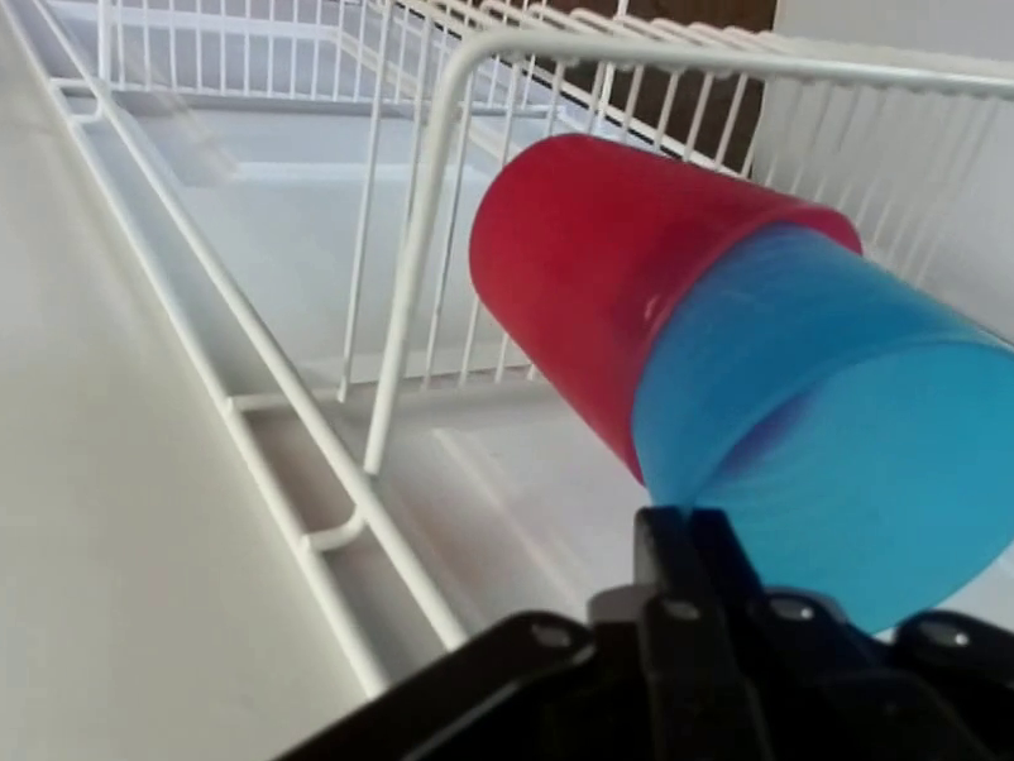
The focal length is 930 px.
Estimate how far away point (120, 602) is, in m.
0.226
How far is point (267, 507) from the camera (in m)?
0.259
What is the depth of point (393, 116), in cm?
58.7
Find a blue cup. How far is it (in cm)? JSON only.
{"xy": [761, 419], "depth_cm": 15.4}
